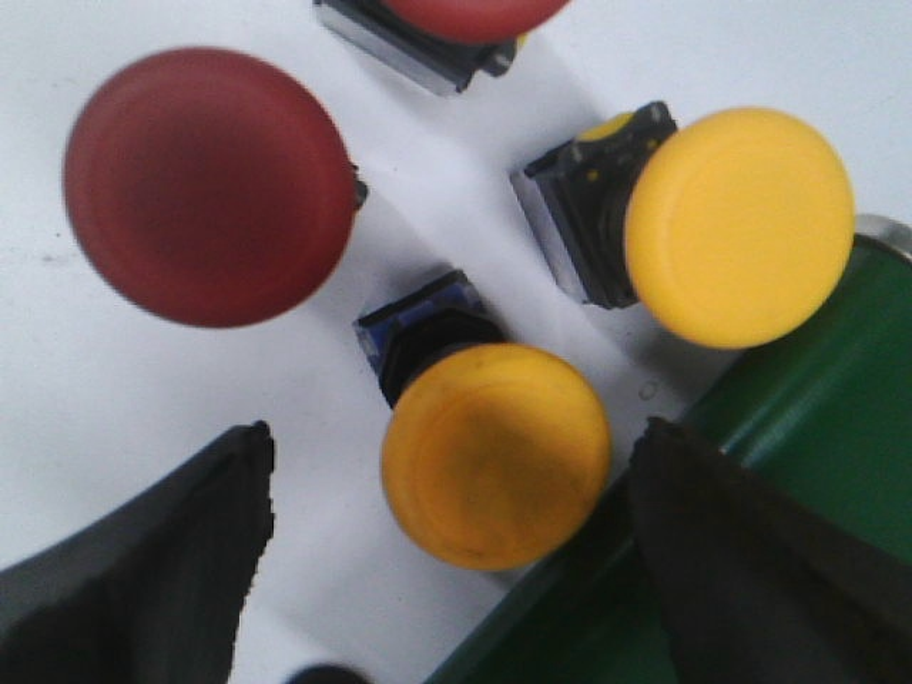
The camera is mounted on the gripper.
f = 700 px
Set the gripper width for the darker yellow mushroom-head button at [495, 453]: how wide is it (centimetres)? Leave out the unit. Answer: 3.7
